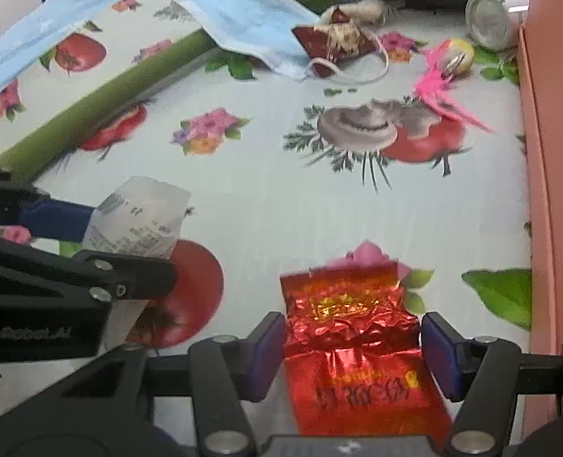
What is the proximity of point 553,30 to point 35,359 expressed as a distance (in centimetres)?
29.3

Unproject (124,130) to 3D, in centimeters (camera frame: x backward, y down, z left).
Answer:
(-33.8, -8.3, 13.7)

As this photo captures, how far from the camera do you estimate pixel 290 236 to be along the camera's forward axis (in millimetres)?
235

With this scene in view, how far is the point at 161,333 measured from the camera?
20.8 centimetres

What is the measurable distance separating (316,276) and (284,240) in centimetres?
6.0

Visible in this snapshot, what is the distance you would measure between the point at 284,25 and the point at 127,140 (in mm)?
193

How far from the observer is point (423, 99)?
30.1 cm

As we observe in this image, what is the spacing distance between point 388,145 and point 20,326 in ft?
0.790

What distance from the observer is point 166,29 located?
0.471 meters

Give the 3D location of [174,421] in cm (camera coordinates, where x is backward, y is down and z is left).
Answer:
(-17.6, 8.8, 5.2)

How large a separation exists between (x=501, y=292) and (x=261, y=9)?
1.169 ft

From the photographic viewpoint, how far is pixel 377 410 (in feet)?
0.454

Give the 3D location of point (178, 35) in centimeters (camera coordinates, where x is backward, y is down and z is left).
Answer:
(-45.2, -22.5, 12.9)

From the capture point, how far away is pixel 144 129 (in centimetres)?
33.2

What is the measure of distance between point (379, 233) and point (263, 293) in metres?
0.071

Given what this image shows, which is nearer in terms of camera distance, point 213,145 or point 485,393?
point 485,393

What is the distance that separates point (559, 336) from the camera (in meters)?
0.129

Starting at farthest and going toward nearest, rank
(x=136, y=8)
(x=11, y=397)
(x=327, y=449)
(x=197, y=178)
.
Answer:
(x=136, y=8)
(x=197, y=178)
(x=11, y=397)
(x=327, y=449)

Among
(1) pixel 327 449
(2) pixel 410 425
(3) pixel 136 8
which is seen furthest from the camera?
(3) pixel 136 8

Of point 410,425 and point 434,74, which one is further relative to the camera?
point 434,74

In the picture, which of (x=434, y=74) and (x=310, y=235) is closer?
(x=310, y=235)

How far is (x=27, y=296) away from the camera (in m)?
0.106

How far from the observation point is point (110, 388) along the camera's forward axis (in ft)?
0.283
